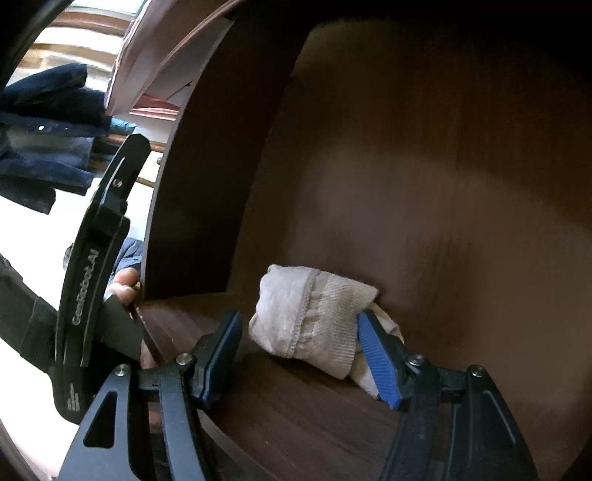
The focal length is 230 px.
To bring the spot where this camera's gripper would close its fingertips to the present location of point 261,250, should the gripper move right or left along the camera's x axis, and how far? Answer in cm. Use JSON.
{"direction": "left", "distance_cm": 2.8}

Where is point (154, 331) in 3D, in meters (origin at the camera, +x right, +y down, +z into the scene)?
(-0.083, 0.043, 0.107)

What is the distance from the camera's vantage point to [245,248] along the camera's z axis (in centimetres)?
17.4

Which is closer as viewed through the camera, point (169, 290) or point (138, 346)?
point (138, 346)

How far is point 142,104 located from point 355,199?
500 mm

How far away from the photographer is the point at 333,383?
0.358ft

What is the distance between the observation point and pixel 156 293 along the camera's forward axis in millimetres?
133

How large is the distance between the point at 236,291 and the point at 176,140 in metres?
0.123

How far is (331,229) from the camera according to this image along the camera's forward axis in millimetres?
134

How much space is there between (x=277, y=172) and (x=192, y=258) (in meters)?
0.088

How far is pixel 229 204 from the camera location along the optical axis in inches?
6.36

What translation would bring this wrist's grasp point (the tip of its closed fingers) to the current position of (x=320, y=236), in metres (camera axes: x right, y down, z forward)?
(0.012, -0.048, 0.009)

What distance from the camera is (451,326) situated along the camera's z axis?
0.092 m

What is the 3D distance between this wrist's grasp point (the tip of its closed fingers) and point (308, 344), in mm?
24

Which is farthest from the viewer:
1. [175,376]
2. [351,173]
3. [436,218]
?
[351,173]

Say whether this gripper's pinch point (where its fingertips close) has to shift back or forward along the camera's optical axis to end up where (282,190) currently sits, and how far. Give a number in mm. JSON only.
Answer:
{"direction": "forward", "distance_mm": 27}

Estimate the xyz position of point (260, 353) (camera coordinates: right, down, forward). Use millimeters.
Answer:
(-22, 55, 119)

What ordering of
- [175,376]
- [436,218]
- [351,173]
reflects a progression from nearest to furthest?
1. [175,376]
2. [436,218]
3. [351,173]

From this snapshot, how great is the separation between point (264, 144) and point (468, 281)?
168 millimetres

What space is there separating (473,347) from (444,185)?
0.085 meters

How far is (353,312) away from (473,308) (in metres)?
0.064

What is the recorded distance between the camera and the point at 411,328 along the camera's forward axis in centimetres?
10.5

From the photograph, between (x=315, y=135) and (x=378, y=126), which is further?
(x=315, y=135)

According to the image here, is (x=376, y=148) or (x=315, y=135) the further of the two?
(x=315, y=135)

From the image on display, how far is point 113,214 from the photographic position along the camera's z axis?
2.76 inches

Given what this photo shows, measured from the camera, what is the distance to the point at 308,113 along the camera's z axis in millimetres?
145

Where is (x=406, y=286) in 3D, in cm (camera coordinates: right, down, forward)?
(5.6, 1.6, 10.8)
